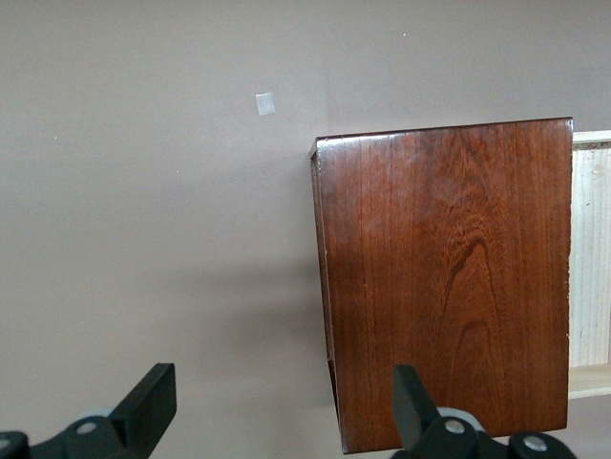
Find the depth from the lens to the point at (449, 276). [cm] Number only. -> 38.0
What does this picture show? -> A glossy reddish-brown wooden panel with pale wood beside it sits against a plain greyish surface, with two black gripper fingers at the bottom edge.
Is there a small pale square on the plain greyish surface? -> Yes, there is a small pale square on it.
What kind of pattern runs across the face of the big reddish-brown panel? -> It has a dark wood-grain pattern with streaks and pointed arches.
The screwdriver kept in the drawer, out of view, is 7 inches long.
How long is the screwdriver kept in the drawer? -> The screwdriver is 7 inches long.
